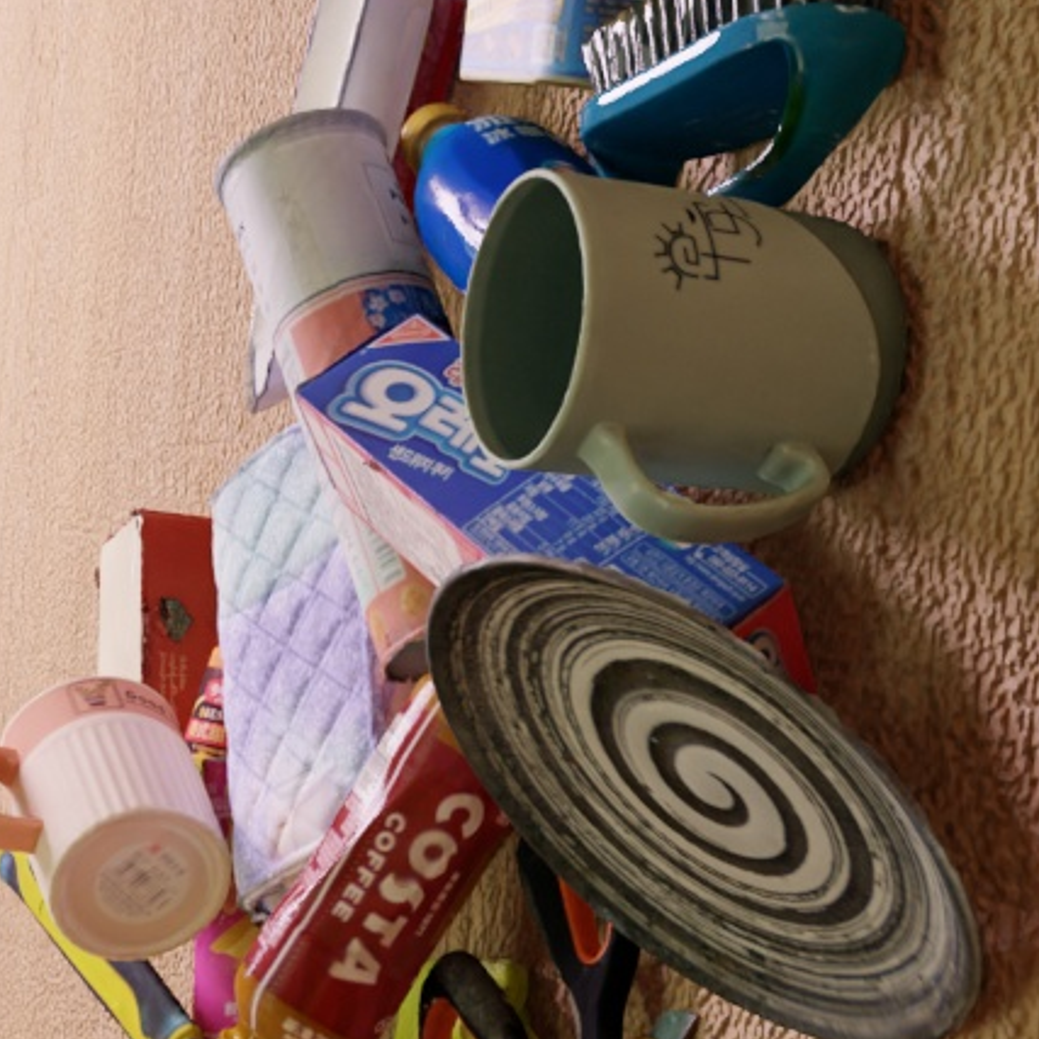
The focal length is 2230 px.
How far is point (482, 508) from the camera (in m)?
0.675
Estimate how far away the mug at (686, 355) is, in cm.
62.7
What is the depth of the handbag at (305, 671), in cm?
91.5
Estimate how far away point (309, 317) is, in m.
0.807
